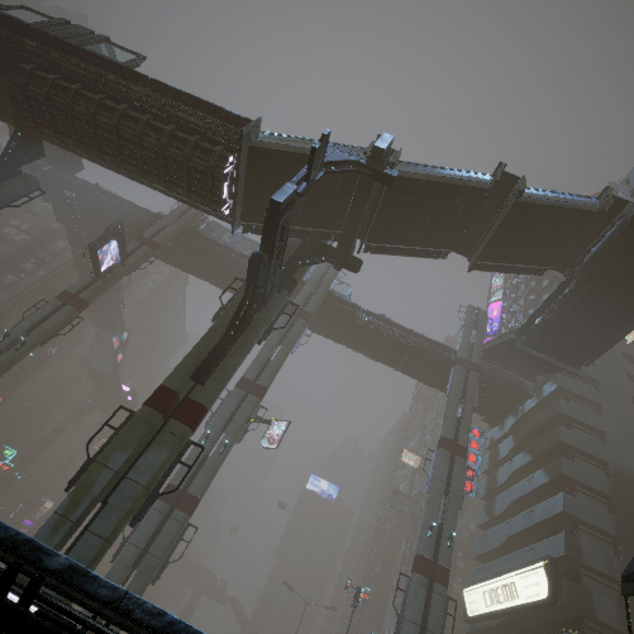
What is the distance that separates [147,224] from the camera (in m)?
42.3

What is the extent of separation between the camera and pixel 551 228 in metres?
24.4

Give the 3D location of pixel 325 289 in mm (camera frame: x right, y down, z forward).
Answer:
(818, -2536, 38626)

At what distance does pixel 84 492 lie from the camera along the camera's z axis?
12.6 metres

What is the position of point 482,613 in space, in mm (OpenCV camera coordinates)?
(12729, 22762, 29621)

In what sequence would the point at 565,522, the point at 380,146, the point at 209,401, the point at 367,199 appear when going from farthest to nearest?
the point at 565,522
the point at 367,199
the point at 380,146
the point at 209,401

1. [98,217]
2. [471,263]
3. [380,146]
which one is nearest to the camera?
[380,146]

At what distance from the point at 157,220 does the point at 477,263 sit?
3185 cm

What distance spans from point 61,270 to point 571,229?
62.8m

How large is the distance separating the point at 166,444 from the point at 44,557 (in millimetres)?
12403

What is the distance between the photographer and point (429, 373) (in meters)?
40.6

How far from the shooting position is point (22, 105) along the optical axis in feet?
69.6

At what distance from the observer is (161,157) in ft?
65.3

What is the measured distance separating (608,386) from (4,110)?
49766mm

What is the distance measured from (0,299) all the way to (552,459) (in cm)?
6524

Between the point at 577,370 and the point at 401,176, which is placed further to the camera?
the point at 577,370

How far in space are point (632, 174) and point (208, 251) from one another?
4223 cm

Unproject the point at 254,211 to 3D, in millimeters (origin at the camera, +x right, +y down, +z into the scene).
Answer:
(-3346, -5580, 22214)

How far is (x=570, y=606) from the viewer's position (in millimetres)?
22999

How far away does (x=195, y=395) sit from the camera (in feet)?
52.0

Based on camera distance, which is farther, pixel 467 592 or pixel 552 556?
pixel 467 592

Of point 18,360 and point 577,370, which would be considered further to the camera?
point 577,370

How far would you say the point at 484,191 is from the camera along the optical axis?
2276 cm
